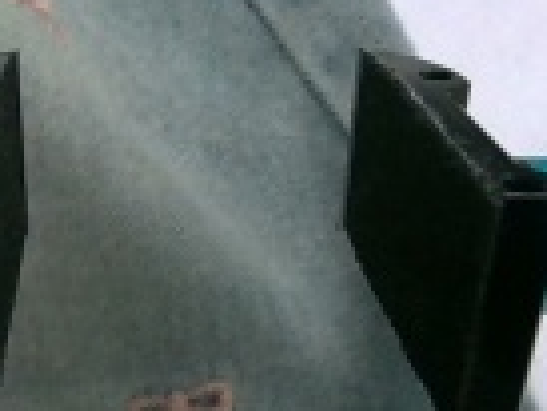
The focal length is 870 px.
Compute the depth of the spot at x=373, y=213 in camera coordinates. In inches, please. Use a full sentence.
The estimated depth of the spot at x=373, y=213 from the camera is 4.5 inches.
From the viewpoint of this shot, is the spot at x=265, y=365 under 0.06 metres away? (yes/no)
no
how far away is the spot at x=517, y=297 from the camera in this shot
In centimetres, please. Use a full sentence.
The camera sees the spot at x=517, y=297 at a depth of 8.7 centimetres.
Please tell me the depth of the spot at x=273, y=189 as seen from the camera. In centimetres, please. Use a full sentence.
The spot at x=273, y=189 sits 15.7 centimetres from the camera.
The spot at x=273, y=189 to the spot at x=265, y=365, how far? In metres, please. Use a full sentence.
Measured in 3D, the distance from the spot at x=273, y=189 to the spot at x=265, y=365 is 0.036 metres.
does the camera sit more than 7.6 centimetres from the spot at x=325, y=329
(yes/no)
yes
